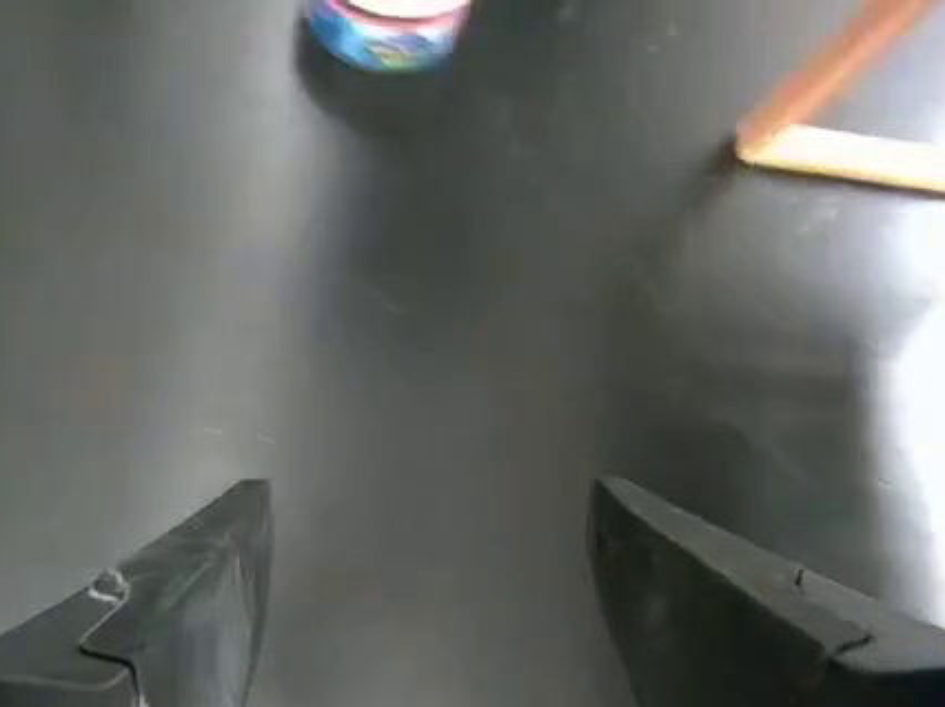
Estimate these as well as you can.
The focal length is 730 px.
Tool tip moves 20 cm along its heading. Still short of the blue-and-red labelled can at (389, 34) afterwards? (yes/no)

yes

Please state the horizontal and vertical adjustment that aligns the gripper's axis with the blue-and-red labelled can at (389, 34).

0.5 cm to the left; 9.4 cm up

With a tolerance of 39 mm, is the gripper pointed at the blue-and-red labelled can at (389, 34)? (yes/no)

no

